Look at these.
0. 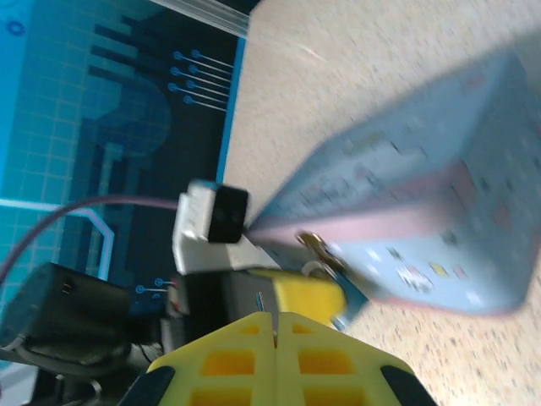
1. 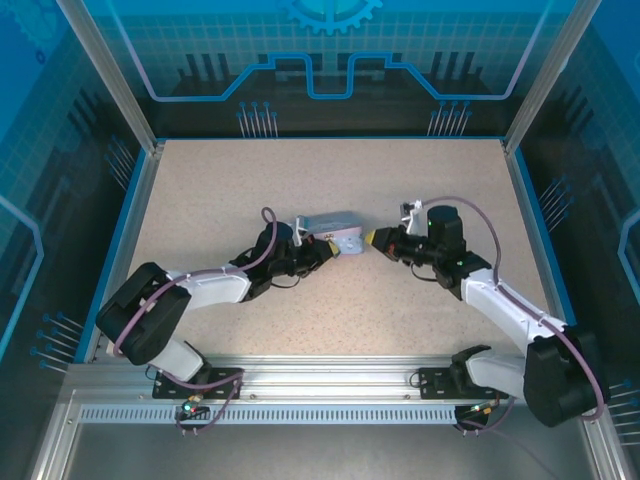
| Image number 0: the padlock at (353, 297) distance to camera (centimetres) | 18.8 |
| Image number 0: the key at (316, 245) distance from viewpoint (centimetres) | 19.9 |
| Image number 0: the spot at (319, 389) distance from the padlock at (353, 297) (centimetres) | 13.6 |
